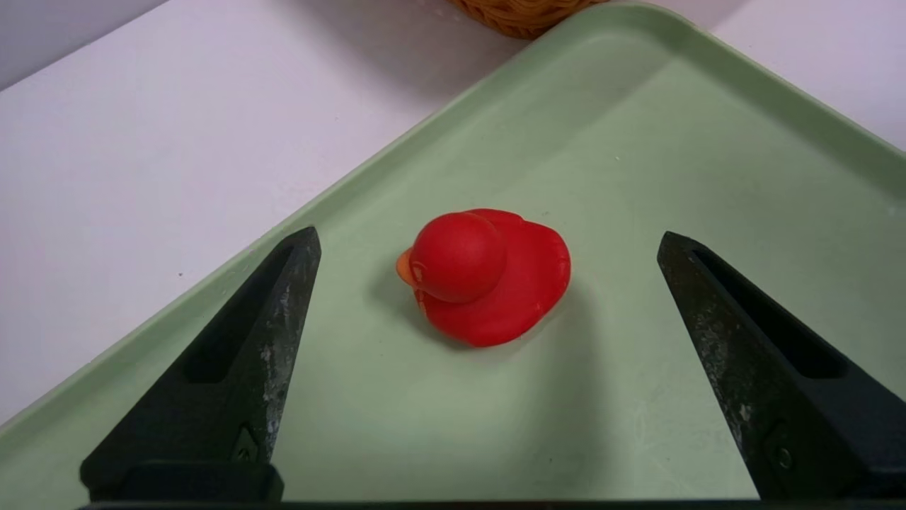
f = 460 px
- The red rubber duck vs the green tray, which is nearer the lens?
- The red rubber duck
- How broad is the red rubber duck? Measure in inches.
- ~1.8 in
